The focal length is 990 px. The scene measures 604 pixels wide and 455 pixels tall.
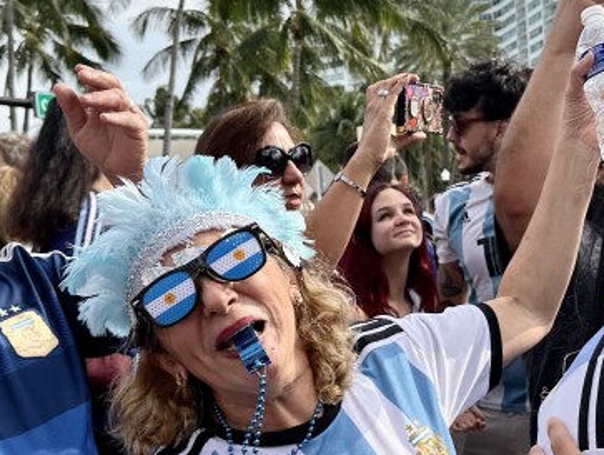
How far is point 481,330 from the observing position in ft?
7.39

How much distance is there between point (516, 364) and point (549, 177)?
5.81 feet

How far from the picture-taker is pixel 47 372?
7.66 feet

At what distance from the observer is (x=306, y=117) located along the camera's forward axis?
1233 inches

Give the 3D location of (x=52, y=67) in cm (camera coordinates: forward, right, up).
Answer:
(3516, -863, 551)

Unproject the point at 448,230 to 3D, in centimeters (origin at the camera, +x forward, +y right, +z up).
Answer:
(471, 70, -2)

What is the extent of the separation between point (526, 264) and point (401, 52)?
115ft

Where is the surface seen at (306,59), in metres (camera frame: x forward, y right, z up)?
(31.41, 0.18, 5.25)

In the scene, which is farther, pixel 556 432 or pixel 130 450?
pixel 130 450

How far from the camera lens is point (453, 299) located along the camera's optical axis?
4.84 m

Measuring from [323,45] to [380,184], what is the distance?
26839 mm

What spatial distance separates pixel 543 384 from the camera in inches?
136

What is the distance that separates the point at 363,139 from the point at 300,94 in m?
28.0

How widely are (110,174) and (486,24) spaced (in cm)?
4695

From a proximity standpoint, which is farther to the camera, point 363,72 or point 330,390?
point 363,72

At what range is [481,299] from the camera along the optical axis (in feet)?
13.8

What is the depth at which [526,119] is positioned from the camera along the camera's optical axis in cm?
306

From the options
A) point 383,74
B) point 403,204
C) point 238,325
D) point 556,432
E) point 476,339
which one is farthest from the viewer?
point 383,74

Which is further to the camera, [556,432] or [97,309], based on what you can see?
[97,309]

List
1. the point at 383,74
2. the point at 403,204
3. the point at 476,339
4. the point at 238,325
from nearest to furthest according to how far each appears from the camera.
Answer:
1. the point at 238,325
2. the point at 476,339
3. the point at 403,204
4. the point at 383,74

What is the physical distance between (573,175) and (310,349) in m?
0.85

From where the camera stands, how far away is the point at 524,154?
3289mm

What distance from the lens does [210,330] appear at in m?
1.86
